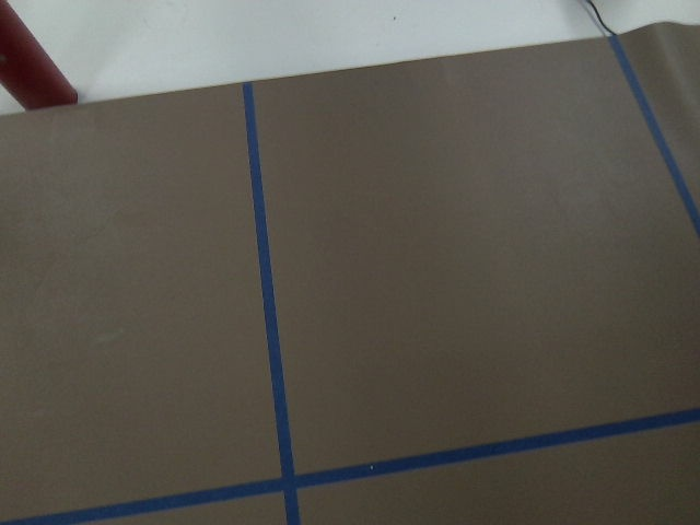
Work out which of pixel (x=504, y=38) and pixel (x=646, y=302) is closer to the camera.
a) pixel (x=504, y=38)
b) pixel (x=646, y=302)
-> b
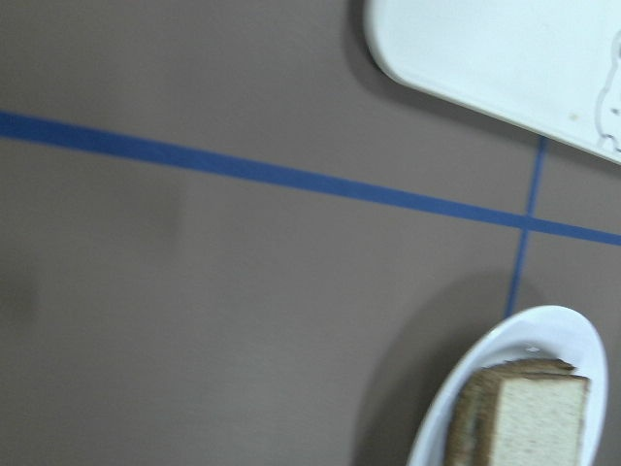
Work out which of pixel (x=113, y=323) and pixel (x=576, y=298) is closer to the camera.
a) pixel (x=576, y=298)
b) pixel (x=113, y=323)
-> b
